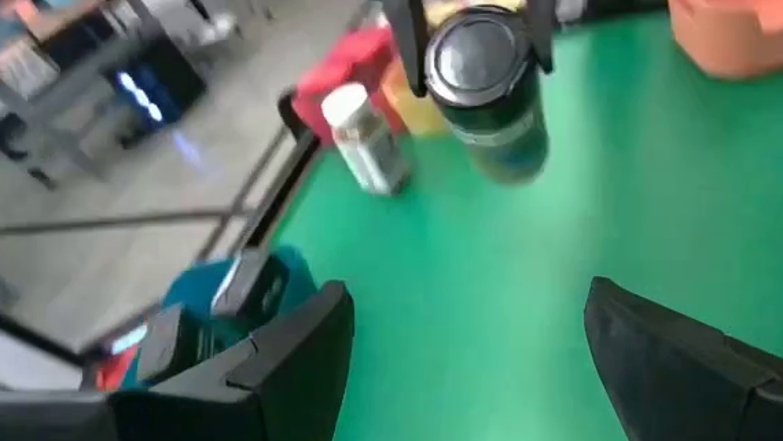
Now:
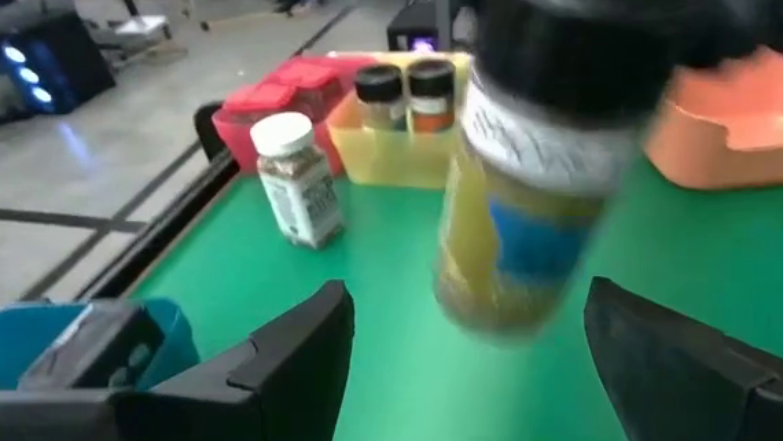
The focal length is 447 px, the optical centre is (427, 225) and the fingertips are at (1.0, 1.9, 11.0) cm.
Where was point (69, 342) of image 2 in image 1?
[233, 281]
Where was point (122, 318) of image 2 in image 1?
[260, 264]
